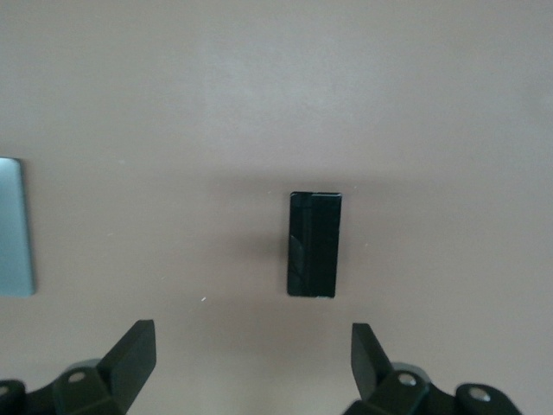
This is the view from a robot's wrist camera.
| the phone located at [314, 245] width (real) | 7.0 cm. |
